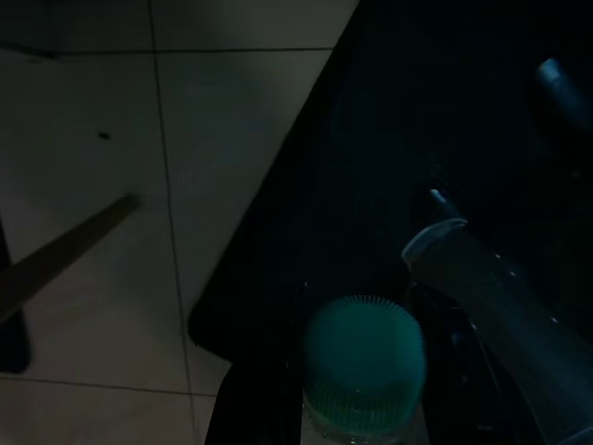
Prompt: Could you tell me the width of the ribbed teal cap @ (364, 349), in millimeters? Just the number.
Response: 24

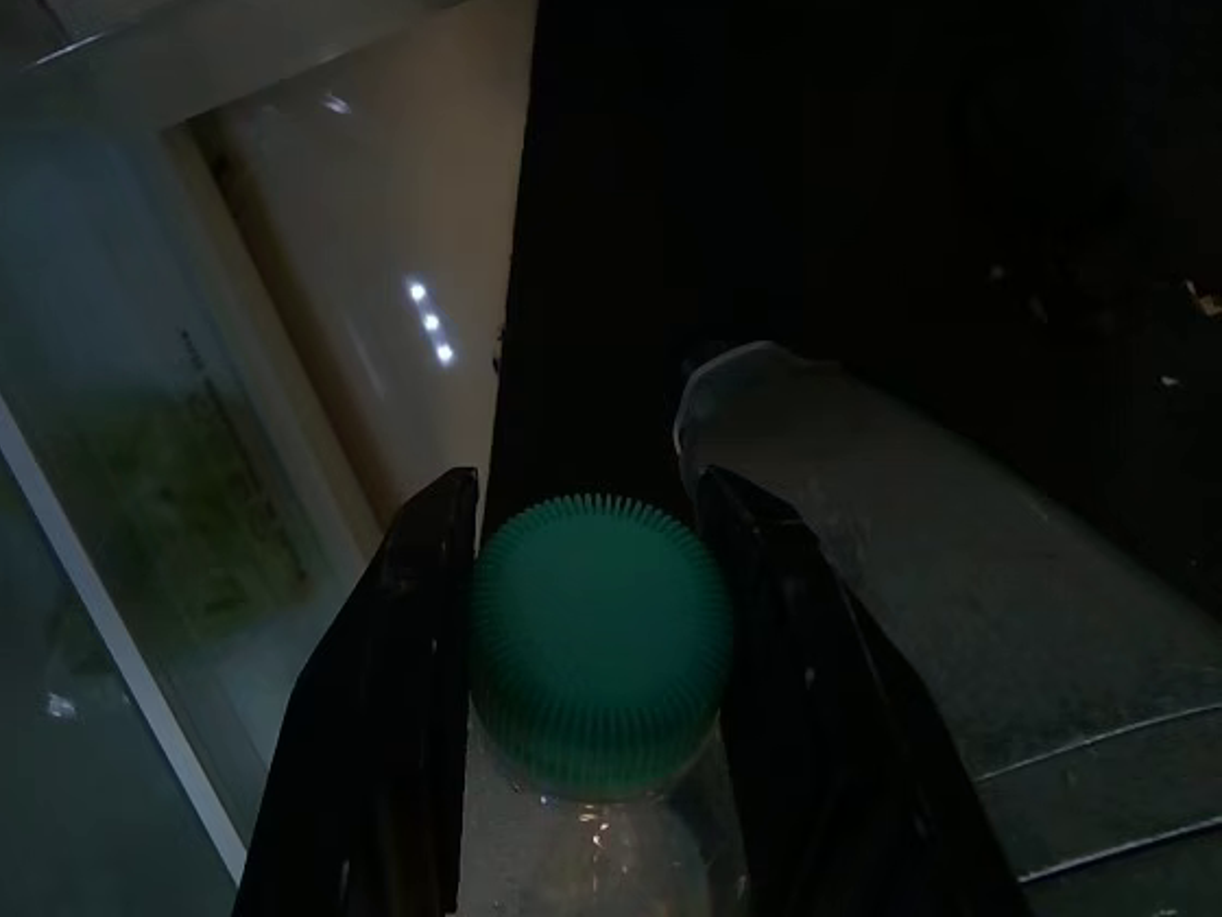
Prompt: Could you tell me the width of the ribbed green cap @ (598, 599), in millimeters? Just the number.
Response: 26

